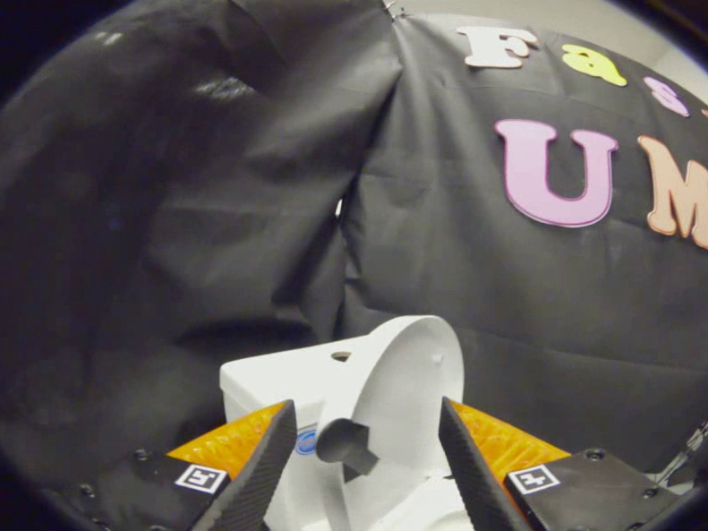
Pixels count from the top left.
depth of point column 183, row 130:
34.5 centimetres
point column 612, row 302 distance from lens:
45.1 centimetres
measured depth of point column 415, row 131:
67.0 centimetres
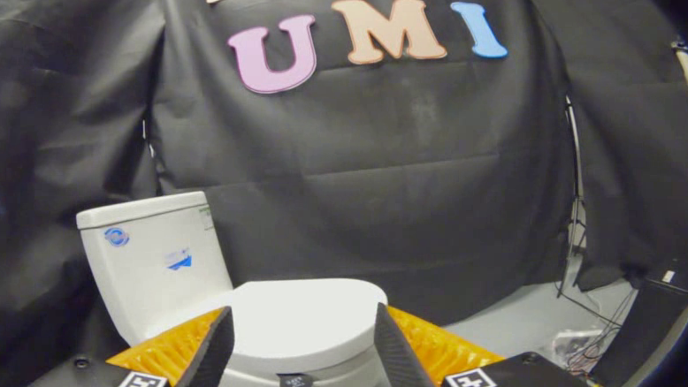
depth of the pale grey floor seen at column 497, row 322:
78.8 centimetres
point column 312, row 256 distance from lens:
87.2 centimetres
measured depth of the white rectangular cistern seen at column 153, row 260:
48.5 centimetres
